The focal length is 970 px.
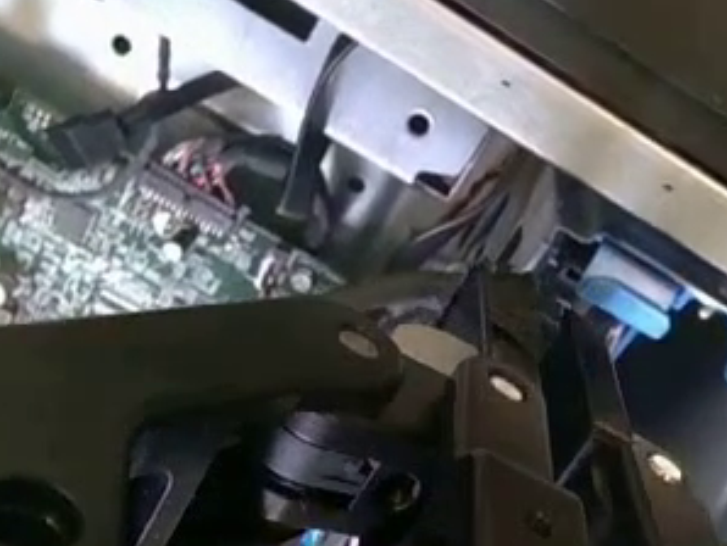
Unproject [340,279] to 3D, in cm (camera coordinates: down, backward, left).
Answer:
(0.2, -31.8, 0.7)

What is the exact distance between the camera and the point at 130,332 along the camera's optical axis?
0.312 ft

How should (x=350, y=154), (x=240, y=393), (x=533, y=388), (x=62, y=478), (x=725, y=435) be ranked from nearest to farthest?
(x=62, y=478)
(x=240, y=393)
(x=533, y=388)
(x=725, y=435)
(x=350, y=154)

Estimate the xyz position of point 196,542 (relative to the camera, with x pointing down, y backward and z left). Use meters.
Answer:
(0.028, -0.099, 0.017)

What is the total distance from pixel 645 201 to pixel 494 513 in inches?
2.76

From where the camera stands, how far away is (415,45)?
0.461 ft

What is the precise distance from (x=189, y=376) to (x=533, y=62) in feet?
0.237

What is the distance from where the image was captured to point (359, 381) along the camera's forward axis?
10.7 cm

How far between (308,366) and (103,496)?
33 millimetres

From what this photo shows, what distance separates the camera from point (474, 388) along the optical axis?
115 mm

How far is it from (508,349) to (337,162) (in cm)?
19.0

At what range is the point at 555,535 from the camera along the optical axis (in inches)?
3.47

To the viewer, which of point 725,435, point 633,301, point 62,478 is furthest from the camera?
point 725,435

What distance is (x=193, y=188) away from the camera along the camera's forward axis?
31.0cm

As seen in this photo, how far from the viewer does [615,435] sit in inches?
4.97

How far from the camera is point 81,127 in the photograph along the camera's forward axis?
0.282 meters

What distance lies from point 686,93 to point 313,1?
0.054 metres

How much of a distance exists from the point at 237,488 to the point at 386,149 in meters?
0.128

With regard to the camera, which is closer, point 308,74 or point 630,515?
point 630,515

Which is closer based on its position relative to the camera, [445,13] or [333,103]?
[445,13]

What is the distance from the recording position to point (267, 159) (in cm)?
29.8

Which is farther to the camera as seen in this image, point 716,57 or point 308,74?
point 308,74

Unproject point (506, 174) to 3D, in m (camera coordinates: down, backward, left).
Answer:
(-0.021, -0.213, -0.031)
